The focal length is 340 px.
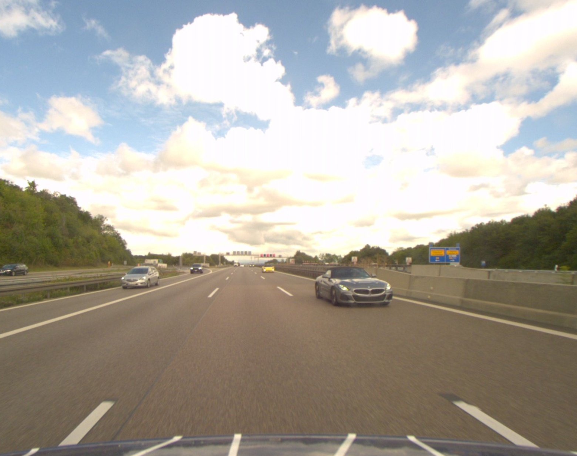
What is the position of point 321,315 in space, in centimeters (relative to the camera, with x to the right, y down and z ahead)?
(92, 270, 1039)

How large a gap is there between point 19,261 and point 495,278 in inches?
2540

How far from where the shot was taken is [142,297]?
1598cm

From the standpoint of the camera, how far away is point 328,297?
45.3 ft

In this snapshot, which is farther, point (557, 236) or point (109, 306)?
point (557, 236)

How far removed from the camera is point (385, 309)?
1141 cm

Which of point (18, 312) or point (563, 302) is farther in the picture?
point (18, 312)

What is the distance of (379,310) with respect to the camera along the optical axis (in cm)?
1135

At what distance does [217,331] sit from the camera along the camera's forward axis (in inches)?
309

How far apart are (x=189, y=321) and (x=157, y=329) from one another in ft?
3.90

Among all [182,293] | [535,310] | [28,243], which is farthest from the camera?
[28,243]

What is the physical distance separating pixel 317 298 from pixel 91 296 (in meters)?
12.0

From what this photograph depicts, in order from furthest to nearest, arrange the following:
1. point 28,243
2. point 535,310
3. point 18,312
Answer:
point 28,243, point 18,312, point 535,310

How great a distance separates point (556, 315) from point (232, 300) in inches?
410

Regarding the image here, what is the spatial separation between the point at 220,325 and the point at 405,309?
6.37m

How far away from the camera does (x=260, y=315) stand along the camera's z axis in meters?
10.4

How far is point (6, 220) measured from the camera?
54.7m

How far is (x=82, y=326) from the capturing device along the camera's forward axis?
8.36m

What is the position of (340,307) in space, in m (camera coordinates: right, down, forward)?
(1.71, 2.88, 12.30)

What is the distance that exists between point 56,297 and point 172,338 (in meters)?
13.1

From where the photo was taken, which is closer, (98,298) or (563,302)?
(563,302)

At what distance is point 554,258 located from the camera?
77.5 m

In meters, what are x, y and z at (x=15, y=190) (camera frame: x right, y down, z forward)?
(-58.87, -8.19, 65.54)
